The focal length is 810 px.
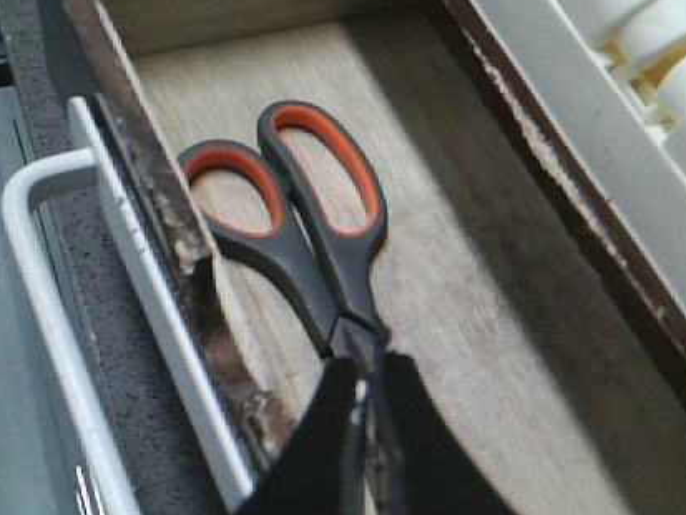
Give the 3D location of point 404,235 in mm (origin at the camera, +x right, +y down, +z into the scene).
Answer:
(24, -9, 315)

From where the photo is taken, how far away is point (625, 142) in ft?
0.71

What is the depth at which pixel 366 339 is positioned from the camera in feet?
0.93

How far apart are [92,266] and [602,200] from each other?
262mm

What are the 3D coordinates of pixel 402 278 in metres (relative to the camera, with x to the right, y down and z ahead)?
(0.022, 0.008, 0.305)

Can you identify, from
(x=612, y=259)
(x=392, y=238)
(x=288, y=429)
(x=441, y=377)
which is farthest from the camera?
(x=392, y=238)

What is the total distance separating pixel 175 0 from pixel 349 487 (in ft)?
0.85

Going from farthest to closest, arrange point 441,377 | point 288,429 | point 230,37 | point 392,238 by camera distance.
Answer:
point 230,37 > point 392,238 > point 441,377 > point 288,429

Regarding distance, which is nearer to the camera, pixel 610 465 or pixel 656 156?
pixel 656 156

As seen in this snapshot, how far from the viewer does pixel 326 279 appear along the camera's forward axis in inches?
11.43

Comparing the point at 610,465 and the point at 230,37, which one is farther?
the point at 230,37

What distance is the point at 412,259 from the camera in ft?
1.02

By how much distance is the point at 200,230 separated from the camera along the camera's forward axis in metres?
0.22

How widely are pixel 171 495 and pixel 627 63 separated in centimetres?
25.9

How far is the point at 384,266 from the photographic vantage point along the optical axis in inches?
12.05

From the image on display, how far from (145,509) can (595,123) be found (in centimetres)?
25.0

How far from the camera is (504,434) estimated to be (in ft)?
0.93

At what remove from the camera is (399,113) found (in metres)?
0.34

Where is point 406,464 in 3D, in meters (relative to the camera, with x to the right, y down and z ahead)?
(0.007, 0.021, 0.085)

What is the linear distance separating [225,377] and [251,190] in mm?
108

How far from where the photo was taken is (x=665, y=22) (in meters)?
0.21

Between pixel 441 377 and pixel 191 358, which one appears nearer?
pixel 191 358

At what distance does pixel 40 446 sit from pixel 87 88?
1101 mm
